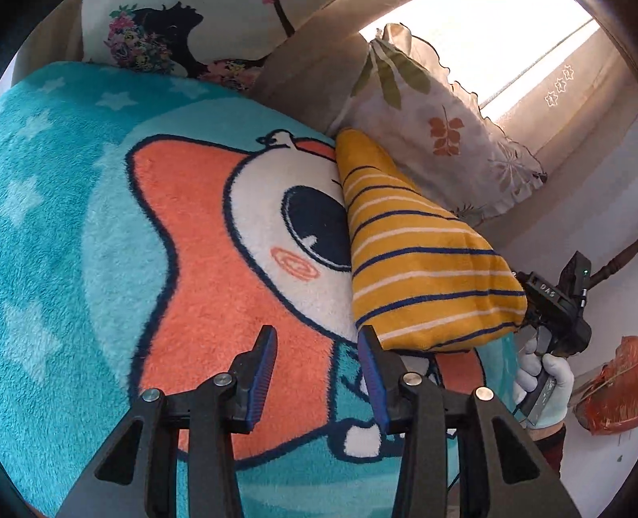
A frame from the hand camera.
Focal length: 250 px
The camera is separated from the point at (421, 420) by 5 centimetres.
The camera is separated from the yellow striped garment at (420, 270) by 19 centimetres.
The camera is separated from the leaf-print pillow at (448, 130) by 31 centimetres.
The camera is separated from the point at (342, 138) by 35 centimetres.
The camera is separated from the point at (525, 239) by 55 centimetres.
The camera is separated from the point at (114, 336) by 10 centimetres.
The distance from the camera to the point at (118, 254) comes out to 12 centimetres.
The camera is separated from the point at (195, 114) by 23 centimetres.
